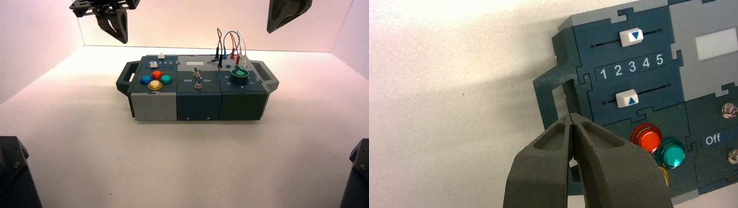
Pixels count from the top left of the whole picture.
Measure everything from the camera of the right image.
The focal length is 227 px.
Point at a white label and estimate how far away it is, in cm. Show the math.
Position in the image: (717, 44)
Edges: (714, 32), (720, 55)
Size in the image = sqrt((720 - 714)**2 + (55 - 32)**2) = 24 px
Physical size ~ 2.6 cm
Depth = focal length * physical size / size in the image = 227 * 2.6 / 24 = 24.6 cm
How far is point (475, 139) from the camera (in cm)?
29.2
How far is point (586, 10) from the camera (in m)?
0.300
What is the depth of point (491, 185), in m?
0.300
